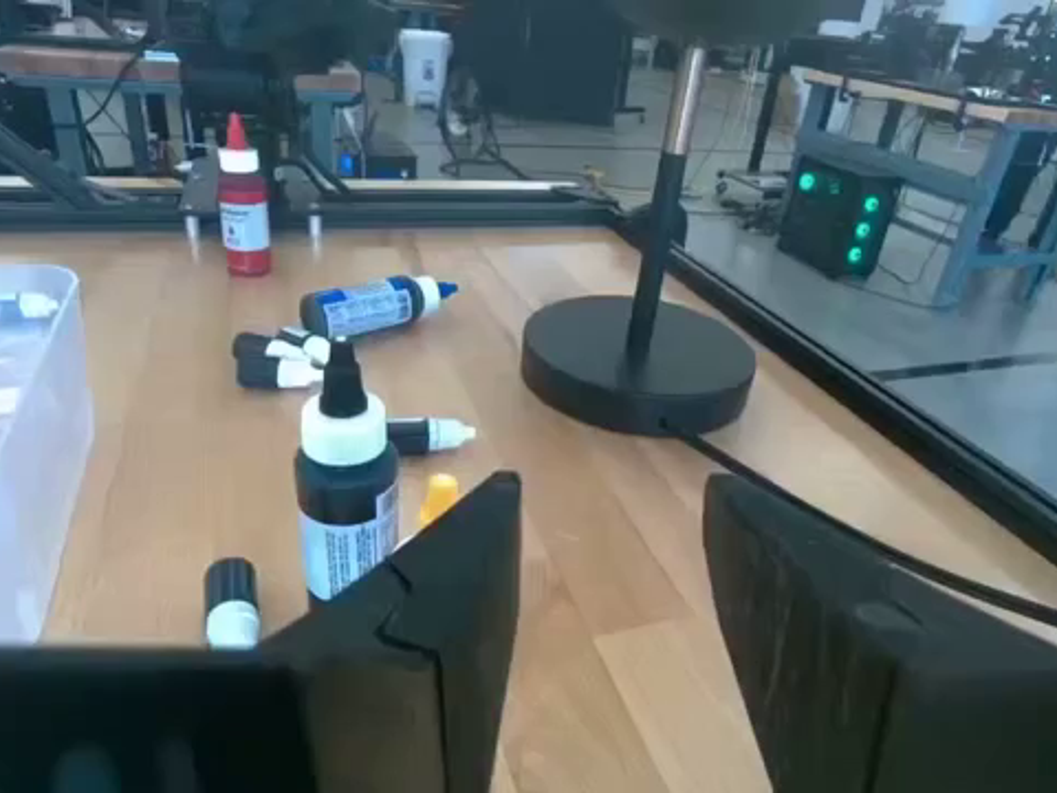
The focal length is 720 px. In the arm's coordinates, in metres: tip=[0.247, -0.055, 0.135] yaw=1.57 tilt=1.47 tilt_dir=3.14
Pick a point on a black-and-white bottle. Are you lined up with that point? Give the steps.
Black-and-white bottle: pixel (344, 485)
Where the gripper would land if lowered vertically: below the image
Offset right in the image ≈ -0.068 m
Offset up in the image ≈ 0.103 m
Image right, in the arm's axes = (cos(yaw), sin(yaw)) = (cos(1.57), sin(1.57)) = (0.001, 1.000)
Image up, in the arm's axes = (-sin(yaw), cos(yaw)) = (-1.000, 0.001)
Move = offset right × image right + offset up × image up = -0.068 × (0.001, 1.000) + 0.103 × (-1.000, 0.001) = (-0.103, -0.068) m
Goal = tip + move = (0.247, -0.055) + (-0.103, -0.068) = (0.144, -0.123) m
Distance to move = √((-0.103)² + (-0.068)²) = 0.123 m
Lined up (within 0.02 m)? 0.123 ≥ 0.02, so no
